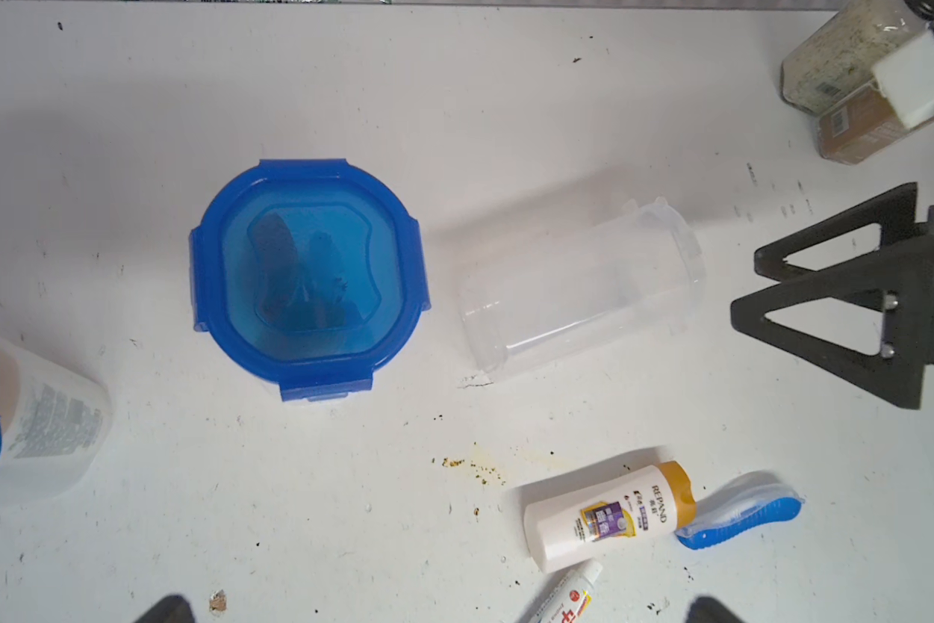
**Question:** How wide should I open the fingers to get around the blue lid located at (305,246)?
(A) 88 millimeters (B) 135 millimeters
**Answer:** (A)

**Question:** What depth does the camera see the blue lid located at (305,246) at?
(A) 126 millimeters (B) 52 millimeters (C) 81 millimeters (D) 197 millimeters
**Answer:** (D)

